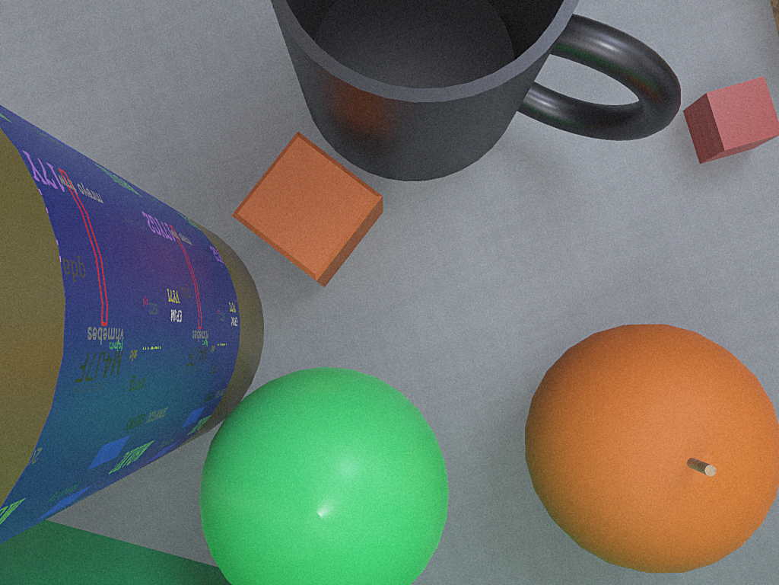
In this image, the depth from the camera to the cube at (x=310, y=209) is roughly 8 inches.
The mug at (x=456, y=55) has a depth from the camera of 10 inches.
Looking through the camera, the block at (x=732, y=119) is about 9 inches away.
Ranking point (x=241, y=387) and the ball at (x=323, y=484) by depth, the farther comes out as point (x=241, y=387).
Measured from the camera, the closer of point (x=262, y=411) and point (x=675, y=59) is point (x=262, y=411).
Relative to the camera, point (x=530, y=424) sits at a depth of 8 inches.
